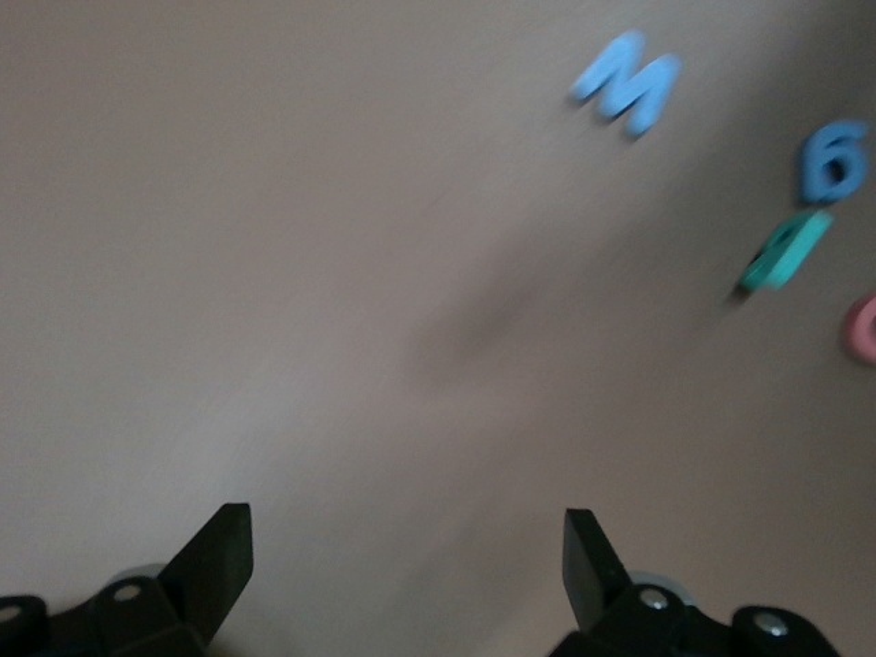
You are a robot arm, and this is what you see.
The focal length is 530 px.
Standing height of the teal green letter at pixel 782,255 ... 2 cm
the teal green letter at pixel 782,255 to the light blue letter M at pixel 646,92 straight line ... 9 cm
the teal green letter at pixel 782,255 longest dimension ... 4 cm
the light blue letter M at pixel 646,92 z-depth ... 23 cm
